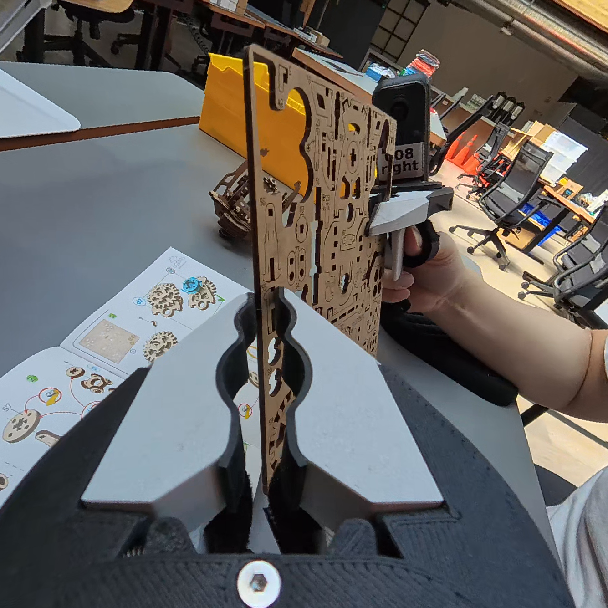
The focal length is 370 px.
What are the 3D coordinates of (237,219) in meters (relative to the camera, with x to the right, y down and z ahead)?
(-0.073, -0.086, 0.382)

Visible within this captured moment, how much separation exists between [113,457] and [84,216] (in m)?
0.309

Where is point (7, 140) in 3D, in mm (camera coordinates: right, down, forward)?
(-287, -156, 337)

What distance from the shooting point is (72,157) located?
0.368 meters

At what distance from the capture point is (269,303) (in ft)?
0.468

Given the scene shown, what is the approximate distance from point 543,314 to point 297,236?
1.249 ft

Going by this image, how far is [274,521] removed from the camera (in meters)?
0.195

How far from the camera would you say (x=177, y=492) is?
0.062 m

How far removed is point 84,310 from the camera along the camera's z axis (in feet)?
0.784

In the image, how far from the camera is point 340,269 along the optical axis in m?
0.205

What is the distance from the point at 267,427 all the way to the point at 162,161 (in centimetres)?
41.8

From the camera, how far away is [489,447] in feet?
1.156

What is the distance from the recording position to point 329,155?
6.87 inches

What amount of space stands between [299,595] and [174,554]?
20 millimetres

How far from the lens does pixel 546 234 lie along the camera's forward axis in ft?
14.212

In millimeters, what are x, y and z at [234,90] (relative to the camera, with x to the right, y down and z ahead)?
(-109, -312, 557)
